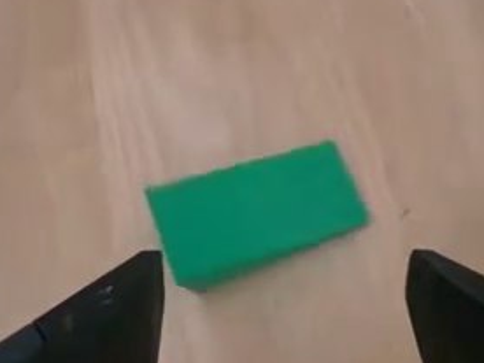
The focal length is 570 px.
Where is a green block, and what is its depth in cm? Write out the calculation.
Position in the image: (253, 213)
Edge pixels: (163, 244), (347, 170)
Size in the image = sqrt((347 - 163)^2 + (244 - 170)^2) = 198 px
True size: about 6.2 cm
Depth = focal length * true size / size in the image = 570 * 6.2 / 198 = 17.8 cm
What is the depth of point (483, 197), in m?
0.172
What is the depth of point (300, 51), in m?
0.198
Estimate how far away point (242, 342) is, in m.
0.173
